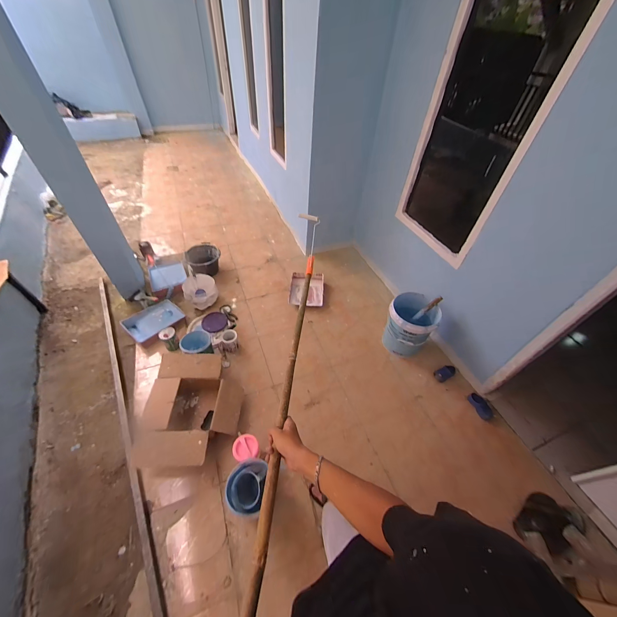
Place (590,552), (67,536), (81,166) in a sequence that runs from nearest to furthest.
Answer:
1. (590,552)
2. (67,536)
3. (81,166)

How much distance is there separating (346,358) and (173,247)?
1.992 meters

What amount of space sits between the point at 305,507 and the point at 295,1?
112.21 inches

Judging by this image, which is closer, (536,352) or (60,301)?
(536,352)

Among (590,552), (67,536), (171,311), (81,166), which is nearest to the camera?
(590,552)

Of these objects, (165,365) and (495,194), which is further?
(165,365)

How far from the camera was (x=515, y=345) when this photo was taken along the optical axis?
141.7 centimetres

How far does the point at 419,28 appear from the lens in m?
1.519

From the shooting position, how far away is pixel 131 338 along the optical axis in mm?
1866

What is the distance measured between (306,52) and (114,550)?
9.280 ft

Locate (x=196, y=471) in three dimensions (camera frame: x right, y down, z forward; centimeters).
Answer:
(-55.2, 80.6, 130.6)

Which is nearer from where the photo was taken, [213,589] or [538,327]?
[213,589]

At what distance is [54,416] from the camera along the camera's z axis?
1.538 meters

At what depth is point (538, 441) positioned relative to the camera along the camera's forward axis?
147.3 centimetres

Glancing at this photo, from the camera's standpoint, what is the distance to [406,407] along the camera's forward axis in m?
1.658

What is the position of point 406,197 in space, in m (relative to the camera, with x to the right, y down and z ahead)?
(0.686, -0.778, 1.848)

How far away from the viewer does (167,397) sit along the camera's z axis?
1.431 m

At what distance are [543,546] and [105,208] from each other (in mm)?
2915

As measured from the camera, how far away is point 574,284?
107.0 centimetres

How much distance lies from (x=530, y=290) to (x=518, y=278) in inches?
3.12

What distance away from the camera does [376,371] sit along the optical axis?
1.782m

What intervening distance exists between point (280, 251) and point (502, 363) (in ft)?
6.360

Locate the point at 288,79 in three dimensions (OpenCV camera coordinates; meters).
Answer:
(-0.155, -1.747, 2.014)
